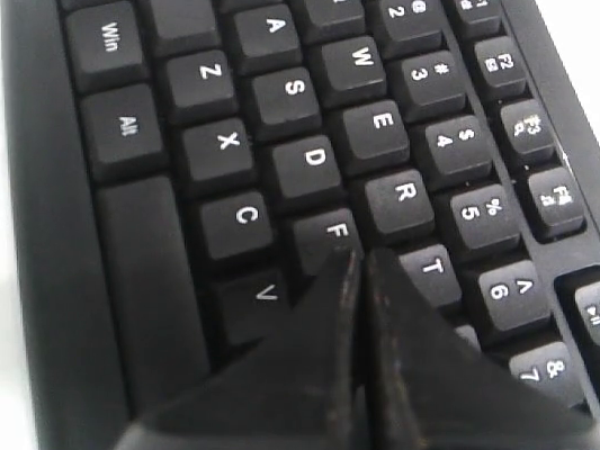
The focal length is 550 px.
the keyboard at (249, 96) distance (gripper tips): 60 mm.
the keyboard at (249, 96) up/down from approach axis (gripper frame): Up: 41 mm.
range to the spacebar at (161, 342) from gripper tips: 43 mm.
